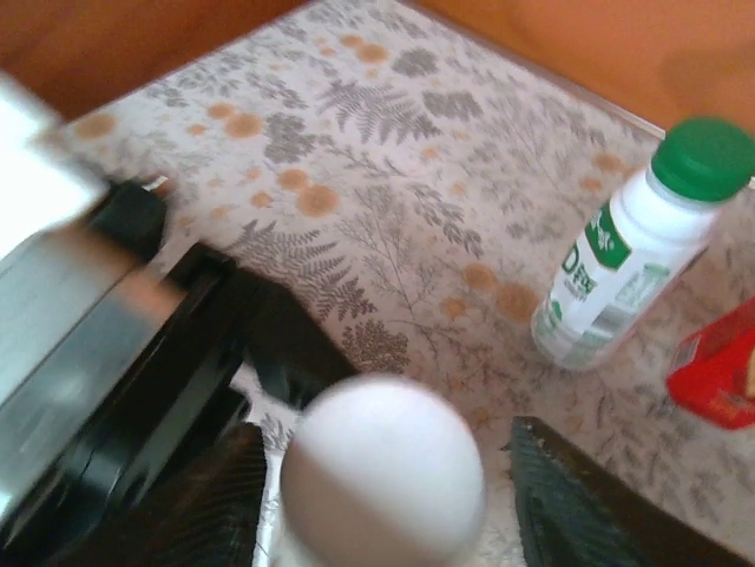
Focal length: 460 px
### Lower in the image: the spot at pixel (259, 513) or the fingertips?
In the image, the spot at pixel (259, 513) appears lower than the fingertips.

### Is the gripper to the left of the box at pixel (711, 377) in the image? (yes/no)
Yes

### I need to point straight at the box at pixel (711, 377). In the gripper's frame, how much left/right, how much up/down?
The sideways and vertical offset from the gripper's axis to the box at pixel (711, 377) is 21.6 centimetres right and 11.5 centimetres down.

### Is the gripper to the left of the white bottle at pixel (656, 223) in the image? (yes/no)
Yes

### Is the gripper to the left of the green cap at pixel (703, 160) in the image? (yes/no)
Yes

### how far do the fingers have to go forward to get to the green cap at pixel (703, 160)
To be level with the green cap at pixel (703, 160), the gripper must still advance 13.1 centimetres.

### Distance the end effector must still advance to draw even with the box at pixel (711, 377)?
The fingertips would draw even with the box at pixel (711, 377) after a forward move of 17.0 centimetres.

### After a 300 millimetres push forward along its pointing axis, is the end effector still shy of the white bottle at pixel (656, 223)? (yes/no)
No

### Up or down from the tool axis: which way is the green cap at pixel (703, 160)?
To aim directly at the green cap at pixel (703, 160), the end effector must shift, in its own frame, up.

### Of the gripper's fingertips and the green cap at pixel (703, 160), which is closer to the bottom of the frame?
The gripper's fingertips are closer to the bottom edge than the green cap at pixel (703, 160).

